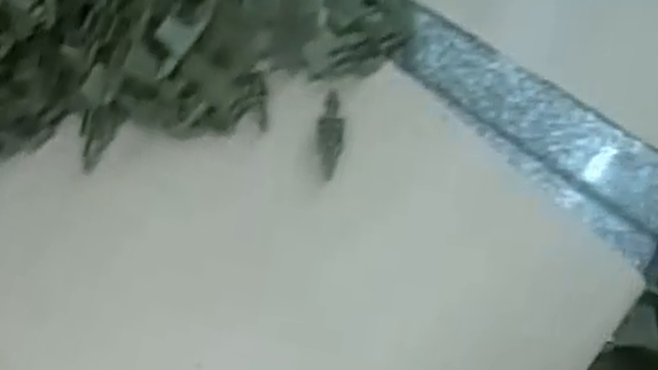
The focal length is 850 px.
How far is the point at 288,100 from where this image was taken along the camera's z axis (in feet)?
2.029

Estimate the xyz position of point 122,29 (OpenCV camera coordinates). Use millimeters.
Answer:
(-141, -106, 579)

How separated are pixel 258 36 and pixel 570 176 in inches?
9.77

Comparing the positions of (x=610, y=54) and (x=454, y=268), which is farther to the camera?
(x=610, y=54)

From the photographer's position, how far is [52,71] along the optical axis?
57.5 cm

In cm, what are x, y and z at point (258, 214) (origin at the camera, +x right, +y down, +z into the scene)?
(-5.1, 2.1, 61.0)

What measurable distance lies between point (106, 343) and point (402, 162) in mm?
244

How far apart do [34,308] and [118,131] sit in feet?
0.455

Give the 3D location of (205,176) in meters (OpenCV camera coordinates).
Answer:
(-0.089, -0.006, 0.613)

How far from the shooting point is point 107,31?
584 millimetres

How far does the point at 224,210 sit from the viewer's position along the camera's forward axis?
0.612 meters

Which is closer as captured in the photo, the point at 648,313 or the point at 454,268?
the point at 454,268

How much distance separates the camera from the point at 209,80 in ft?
1.987

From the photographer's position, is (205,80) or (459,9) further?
(459,9)

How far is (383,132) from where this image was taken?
0.615m

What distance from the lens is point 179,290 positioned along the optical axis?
0.600 m

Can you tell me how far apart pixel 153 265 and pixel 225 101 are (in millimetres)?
128

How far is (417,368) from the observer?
0.579 meters

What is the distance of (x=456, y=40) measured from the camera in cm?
65.8

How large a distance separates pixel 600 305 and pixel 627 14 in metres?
0.243

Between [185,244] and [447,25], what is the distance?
0.262 meters
